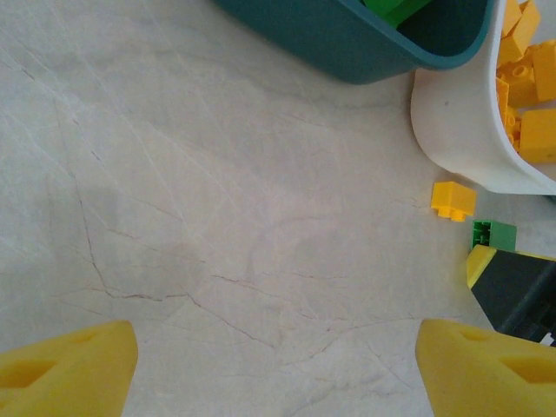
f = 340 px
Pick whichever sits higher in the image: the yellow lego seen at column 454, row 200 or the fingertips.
the yellow lego seen at column 454, row 200
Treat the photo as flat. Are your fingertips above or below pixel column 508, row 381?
above
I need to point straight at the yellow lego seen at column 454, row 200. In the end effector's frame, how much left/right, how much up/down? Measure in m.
right 0.131m, then down 0.029m
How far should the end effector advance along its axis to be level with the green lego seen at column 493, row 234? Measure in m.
0.162m
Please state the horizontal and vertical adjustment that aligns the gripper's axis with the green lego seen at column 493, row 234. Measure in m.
right 0.173m, then down 0.062m
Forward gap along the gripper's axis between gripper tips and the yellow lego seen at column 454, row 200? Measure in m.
0.155m
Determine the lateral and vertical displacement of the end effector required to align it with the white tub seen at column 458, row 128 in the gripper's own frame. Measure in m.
right 0.112m, then up 0.027m
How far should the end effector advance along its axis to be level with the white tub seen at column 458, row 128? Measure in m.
0.137m
